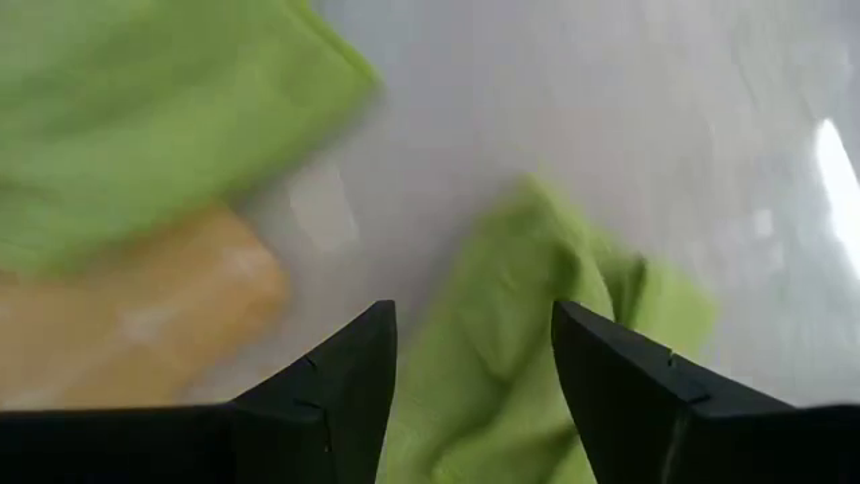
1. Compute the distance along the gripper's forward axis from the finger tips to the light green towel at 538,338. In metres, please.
The light green towel at 538,338: 0.032 metres.
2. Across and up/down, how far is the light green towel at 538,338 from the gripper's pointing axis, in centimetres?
The gripper should go 2.4 centimetres right and 2.6 centimetres down.
